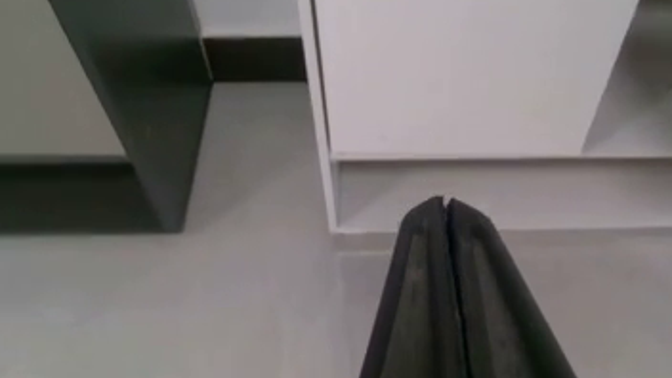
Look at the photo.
(1) How far does the point at (535, 266) lie from the point of view of this shot, in cm? A rough figure will do. Tell me briefly.
Solution: Maybe 63 centimeters.
(2) Which is closest to the camera between the point at (651, 201) and the point at (390, 102)? Tell me briefly.
Solution: Closer: the point at (390, 102)
(3) Give the depth of the point at (62, 168) relative to the camera. Measure in cm. A rough figure will do. Tell me briefly.
Solution: 69 centimeters.
